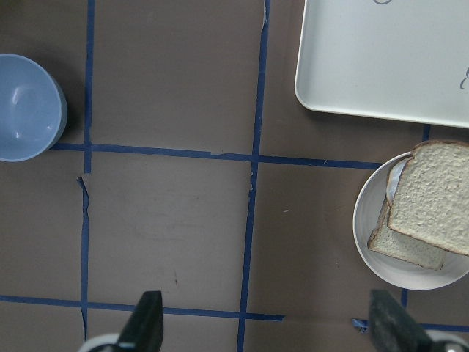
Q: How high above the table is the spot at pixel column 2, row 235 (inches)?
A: about 0.0 inches
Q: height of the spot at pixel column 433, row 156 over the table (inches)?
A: about 2.1 inches
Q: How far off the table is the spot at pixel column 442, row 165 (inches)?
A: about 2.0 inches
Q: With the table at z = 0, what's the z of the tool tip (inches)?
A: about 13.2 inches
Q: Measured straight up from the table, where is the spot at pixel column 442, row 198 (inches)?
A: about 1.9 inches
